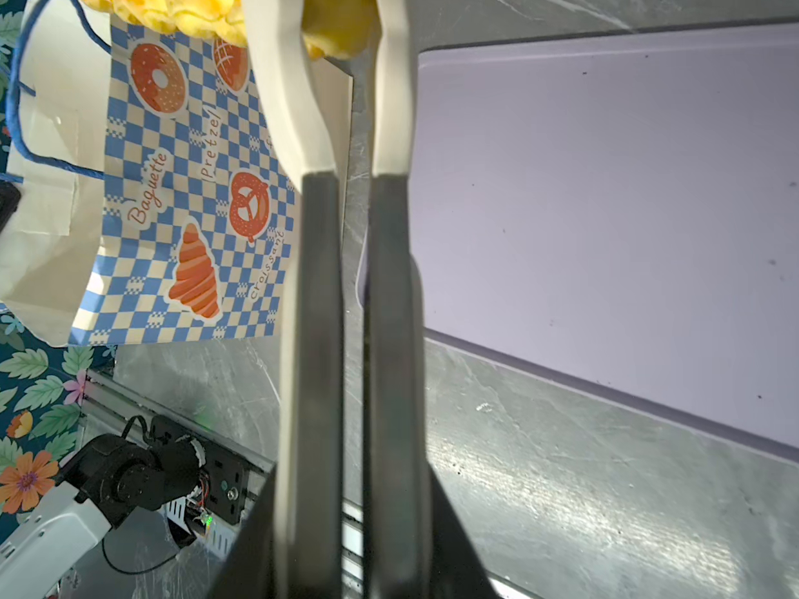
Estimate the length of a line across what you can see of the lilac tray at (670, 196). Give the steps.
Real size: about 27.7 cm
Opposite edges: (674, 31), (674, 422)
Size in the image = 422 - 31 = 391 px
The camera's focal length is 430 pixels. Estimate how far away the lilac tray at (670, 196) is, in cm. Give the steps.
Distance = focal length * real size / size in the image = 430 * 27.7 / 391 = 30.5 cm
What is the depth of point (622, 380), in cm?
33.0
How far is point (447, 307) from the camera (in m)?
0.415
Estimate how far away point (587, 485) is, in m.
0.337
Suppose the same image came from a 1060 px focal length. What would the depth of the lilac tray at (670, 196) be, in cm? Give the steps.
Distance = focal length * real size / size in the image = 1060 * 27.7 / 391 = 75.1 cm
